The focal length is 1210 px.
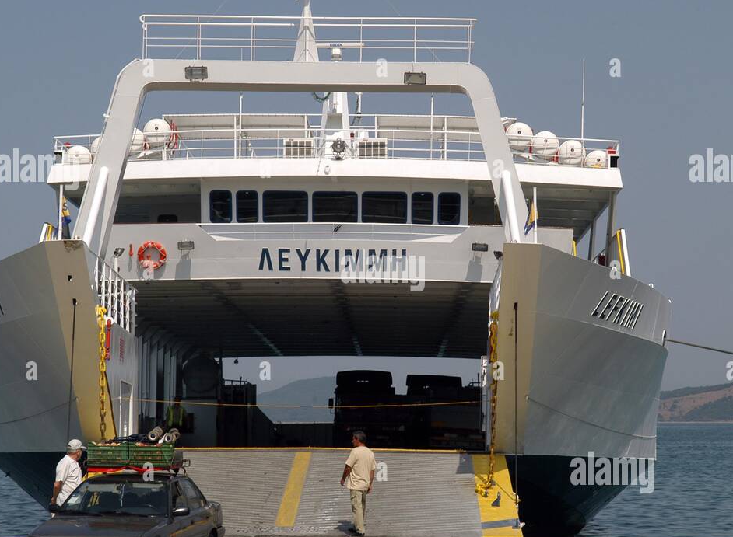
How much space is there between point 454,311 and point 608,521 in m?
13.1

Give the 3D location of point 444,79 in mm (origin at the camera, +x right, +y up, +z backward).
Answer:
(1223, 2954, -18995)

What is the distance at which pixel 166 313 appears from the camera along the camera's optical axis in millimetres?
24885

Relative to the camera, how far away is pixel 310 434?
38.3m

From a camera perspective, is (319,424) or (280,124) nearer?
(280,124)

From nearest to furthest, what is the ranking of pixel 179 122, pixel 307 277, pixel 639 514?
pixel 307 277 < pixel 179 122 < pixel 639 514

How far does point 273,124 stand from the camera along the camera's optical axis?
1003 inches

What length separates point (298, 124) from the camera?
25553 mm

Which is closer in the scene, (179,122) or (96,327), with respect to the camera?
(96,327)

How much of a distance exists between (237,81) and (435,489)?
6.91 metres

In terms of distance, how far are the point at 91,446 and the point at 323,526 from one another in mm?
3259

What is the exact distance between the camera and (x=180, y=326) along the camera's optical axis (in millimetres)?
27406

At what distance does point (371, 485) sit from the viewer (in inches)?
600

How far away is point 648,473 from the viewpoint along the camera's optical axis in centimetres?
2300

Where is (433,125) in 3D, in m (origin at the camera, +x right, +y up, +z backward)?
(1.36, 2.92, -24.78)

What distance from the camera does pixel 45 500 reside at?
21131mm

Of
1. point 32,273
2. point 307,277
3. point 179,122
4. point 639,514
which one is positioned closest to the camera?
point 32,273

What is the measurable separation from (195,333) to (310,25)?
419 inches

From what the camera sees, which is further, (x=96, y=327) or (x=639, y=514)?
(x=639, y=514)

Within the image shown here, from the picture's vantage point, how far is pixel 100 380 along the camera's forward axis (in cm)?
1685

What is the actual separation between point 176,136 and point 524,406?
1042 cm

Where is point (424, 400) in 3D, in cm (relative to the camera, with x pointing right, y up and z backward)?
(137, -313, -2851)

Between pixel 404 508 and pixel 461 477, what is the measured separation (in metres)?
1.40
